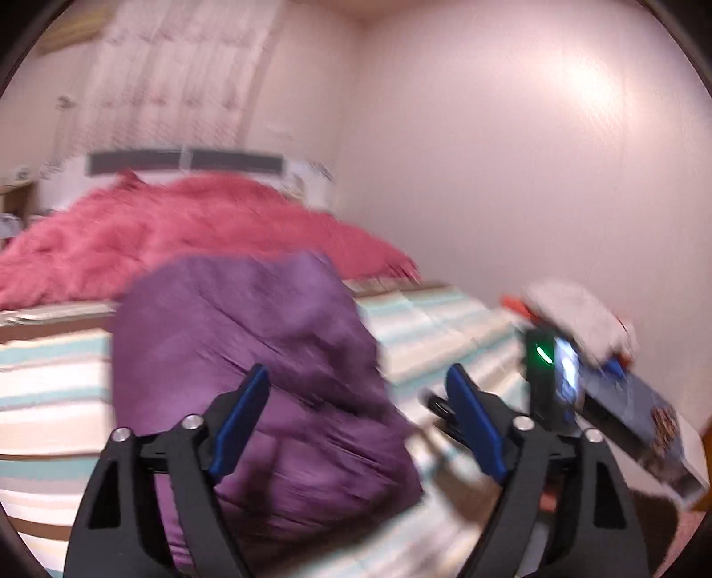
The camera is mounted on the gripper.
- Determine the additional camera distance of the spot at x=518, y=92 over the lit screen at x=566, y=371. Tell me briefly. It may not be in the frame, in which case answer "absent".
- by 83.4 centimeters
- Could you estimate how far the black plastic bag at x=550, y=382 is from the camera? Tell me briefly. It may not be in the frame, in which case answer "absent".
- absent
